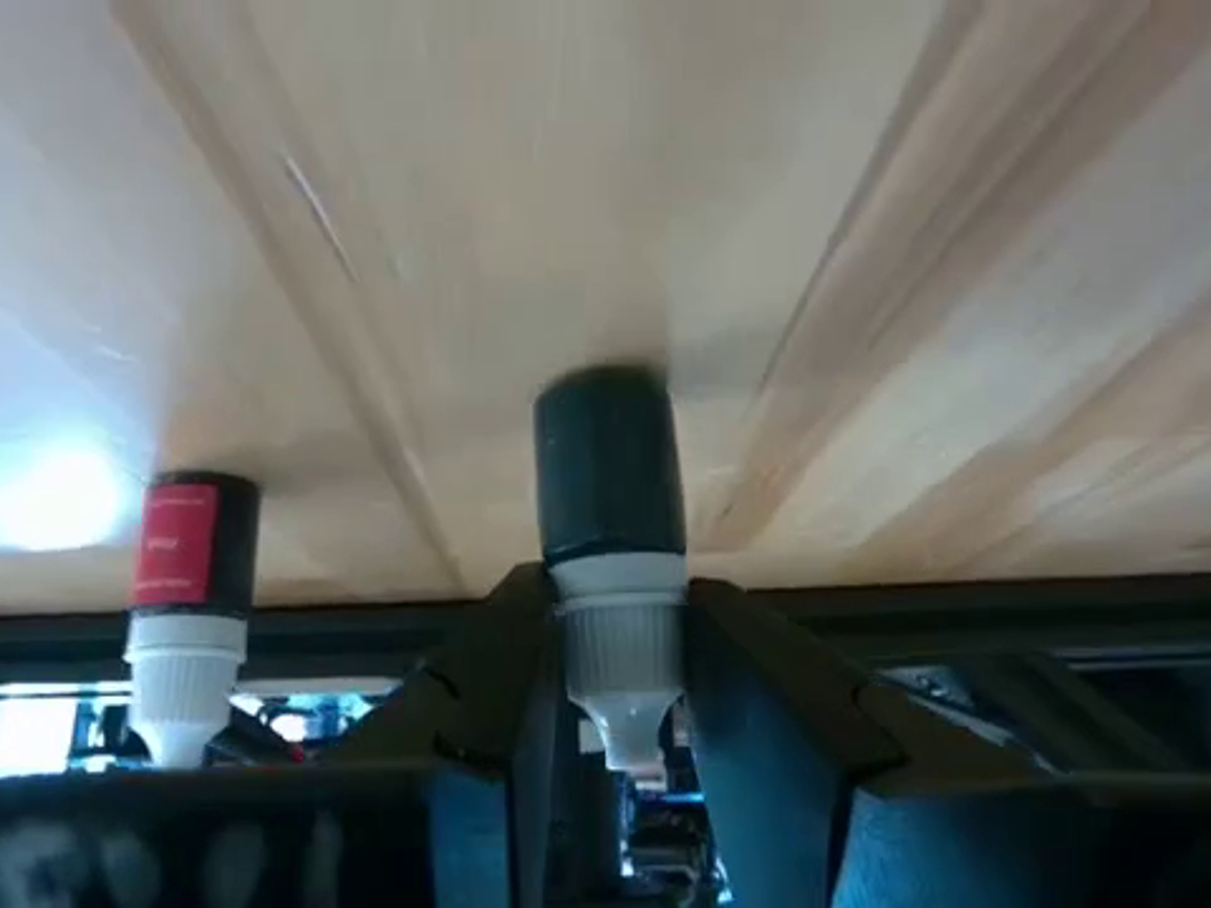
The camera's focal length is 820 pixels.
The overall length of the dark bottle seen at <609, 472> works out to 2 in.
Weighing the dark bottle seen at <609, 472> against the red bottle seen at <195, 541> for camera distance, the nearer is the dark bottle.
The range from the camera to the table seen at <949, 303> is 4 in.
